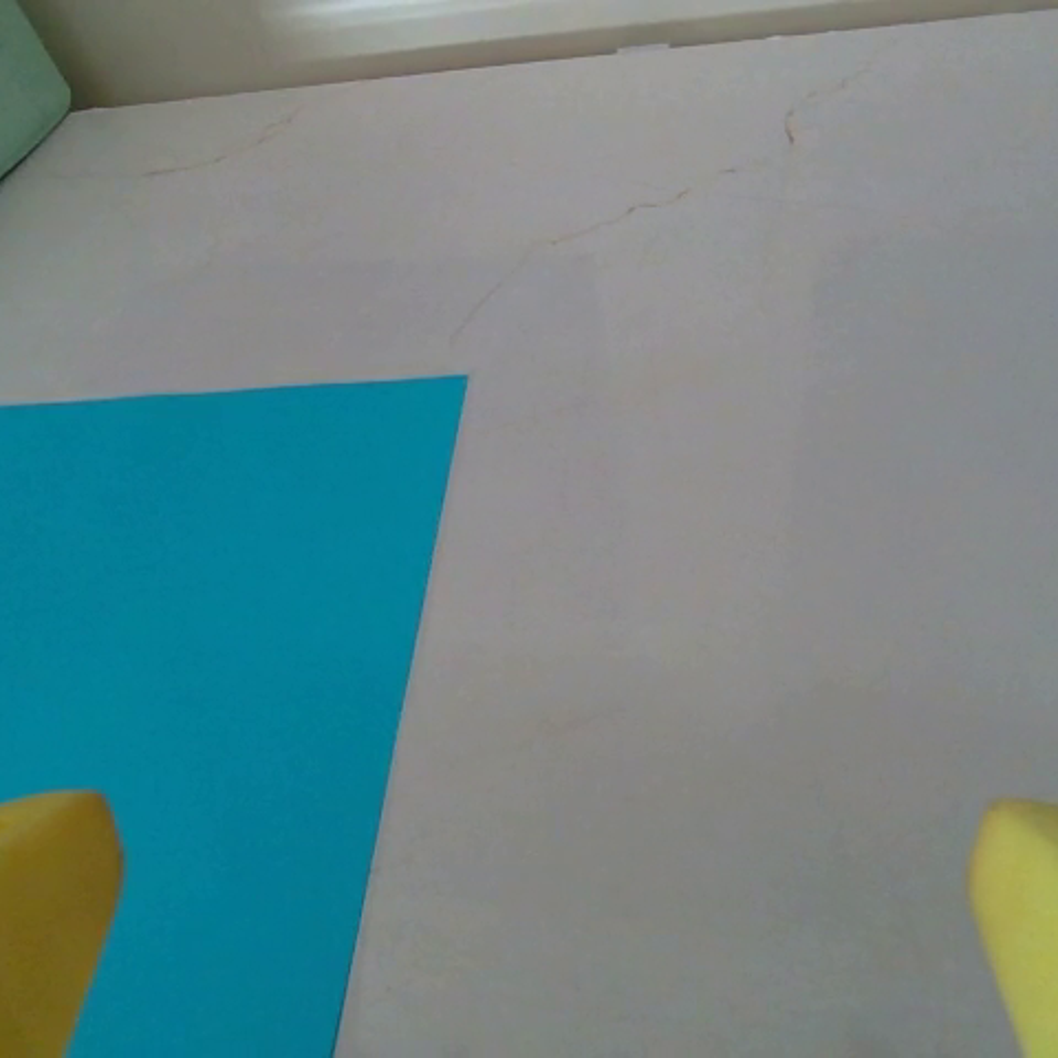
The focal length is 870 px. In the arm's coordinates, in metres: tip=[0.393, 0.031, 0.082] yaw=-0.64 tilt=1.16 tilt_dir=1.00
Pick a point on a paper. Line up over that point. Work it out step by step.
Paper: pixel (148, 600)
Where the gripper would land: (605, 984)
Error right in the image ≈ -0.112 m
Error up in the image ≈ 0.090 m
Image right, in the arm's axes = (cos(yaw), sin(yaw)) = (cos(-0.64), sin(-0.64)) = (0.802, -0.597)
Image up, in the arm's axes = (-sin(yaw), cos(yaw)) = (0.597, 0.802)
Move = error right · image right + error up · image up = -0.112 · (0.802, -0.597) + 0.090 · (0.597, 0.802) = (-0.036, 0.139) m
Goal = tip + move = (0.393, 0.031) + (-0.036, 0.139) = (0.357, 0.170) m
Length of the move = √((-0.036)² + 0.139²) = 0.144 m
Lined up to begin with (within 0.02 m)? 0.144 ≥ 0.02, so no
